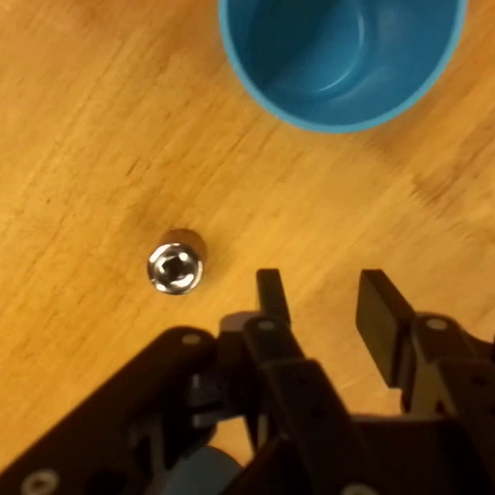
(1) If a visual-servo error is the light blue cup at x=339, y=59's pixel position minus the cylindrical metal socket at x=177, y=261's, does the x part of that error point left or right?
Solution: Right.
(2) Assuming the lens faces north, is the cylindrical metal socket at x=177, y=261 west or east of the light blue cup at x=339, y=59?
Solution: West.
